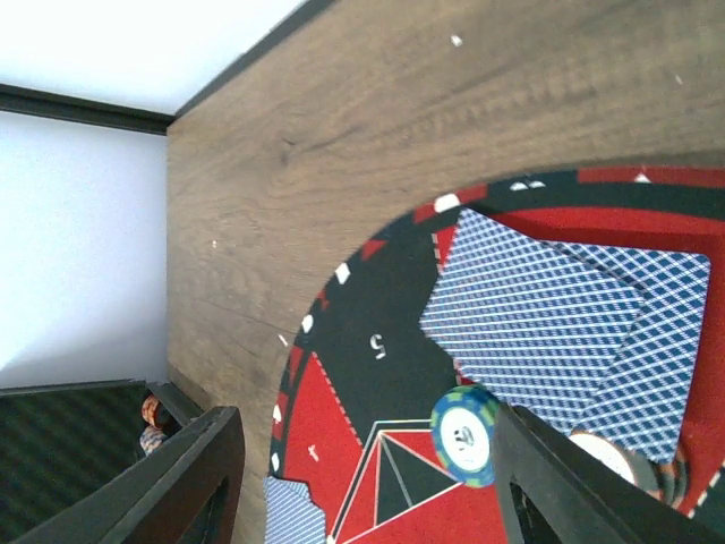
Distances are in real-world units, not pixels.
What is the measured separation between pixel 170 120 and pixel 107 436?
48.0cm

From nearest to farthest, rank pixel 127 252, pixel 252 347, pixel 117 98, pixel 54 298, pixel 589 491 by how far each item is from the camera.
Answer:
pixel 589 491 → pixel 252 347 → pixel 117 98 → pixel 54 298 → pixel 127 252

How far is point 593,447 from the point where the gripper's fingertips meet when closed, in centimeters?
9.5

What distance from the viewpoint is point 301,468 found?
0.330 metres

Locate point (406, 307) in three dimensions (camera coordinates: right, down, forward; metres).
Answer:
(0.024, 0.019, 0.235)

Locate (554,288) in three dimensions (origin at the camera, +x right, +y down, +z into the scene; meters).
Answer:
(0.071, 0.006, 0.161)

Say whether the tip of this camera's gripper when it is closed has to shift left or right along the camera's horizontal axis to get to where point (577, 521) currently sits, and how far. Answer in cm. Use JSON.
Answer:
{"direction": "right", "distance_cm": 3.0}

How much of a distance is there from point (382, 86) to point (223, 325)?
0.312 m

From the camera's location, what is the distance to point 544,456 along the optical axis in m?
0.073

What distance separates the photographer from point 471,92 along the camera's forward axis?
0.199 m

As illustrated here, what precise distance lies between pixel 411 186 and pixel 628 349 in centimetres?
13.0

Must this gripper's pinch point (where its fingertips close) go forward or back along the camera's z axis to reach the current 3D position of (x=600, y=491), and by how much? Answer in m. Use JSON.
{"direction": "back", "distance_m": 0.036}

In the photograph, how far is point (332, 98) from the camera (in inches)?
11.53

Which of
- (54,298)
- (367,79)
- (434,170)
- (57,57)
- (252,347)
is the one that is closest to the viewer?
(434,170)

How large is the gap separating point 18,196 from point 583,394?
71.9 centimetres

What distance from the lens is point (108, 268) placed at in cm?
67.0

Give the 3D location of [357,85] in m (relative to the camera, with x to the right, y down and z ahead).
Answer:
(-0.002, -0.114, 0.270)

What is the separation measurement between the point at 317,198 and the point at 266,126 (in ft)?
0.361

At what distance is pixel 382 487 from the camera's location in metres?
0.254

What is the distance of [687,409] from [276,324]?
28.8 centimetres

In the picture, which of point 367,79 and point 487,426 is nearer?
point 487,426

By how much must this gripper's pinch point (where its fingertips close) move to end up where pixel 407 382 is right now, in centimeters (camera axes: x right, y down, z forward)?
(2.3, 2.4, 14.0)

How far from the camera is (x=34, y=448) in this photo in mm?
599

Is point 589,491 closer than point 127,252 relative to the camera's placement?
Yes

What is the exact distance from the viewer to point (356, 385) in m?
0.272

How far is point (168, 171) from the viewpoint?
64.5 cm
